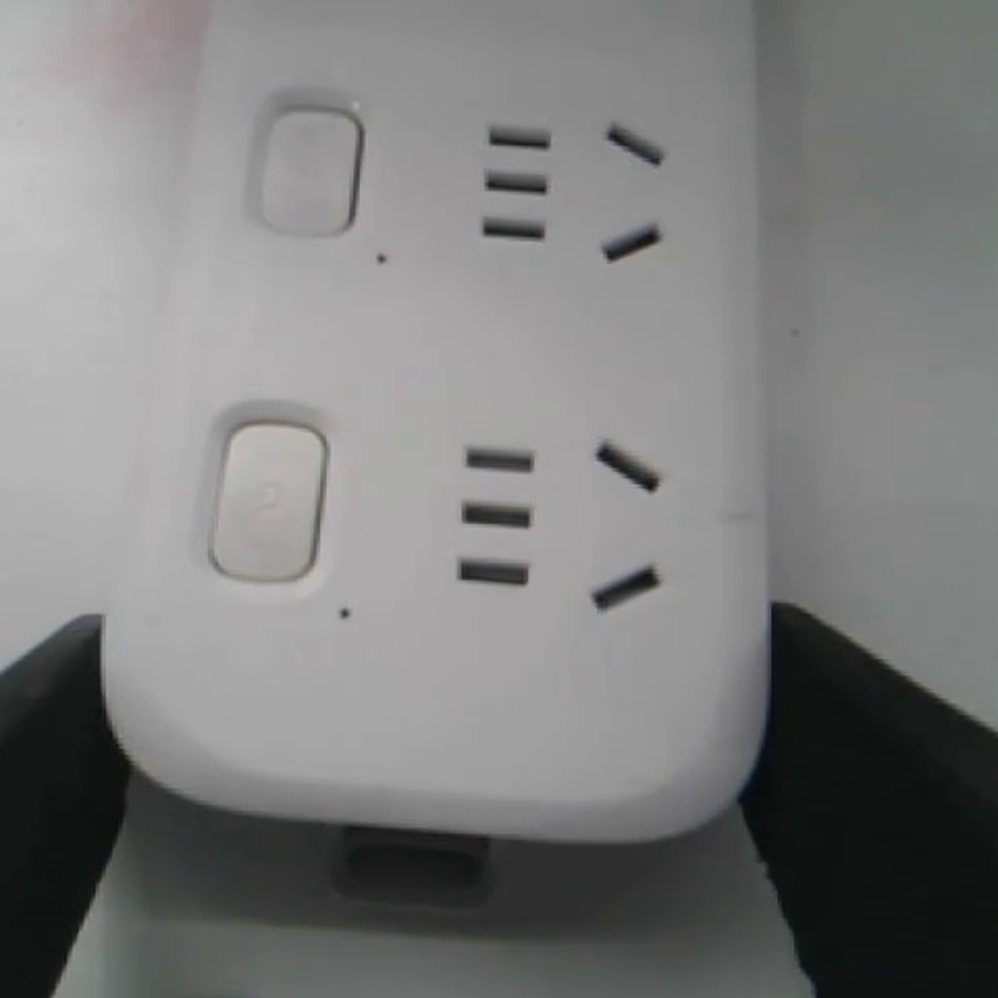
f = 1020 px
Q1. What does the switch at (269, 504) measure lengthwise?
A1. 1.6 centimeters.

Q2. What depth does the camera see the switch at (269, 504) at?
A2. 10.1 centimeters.

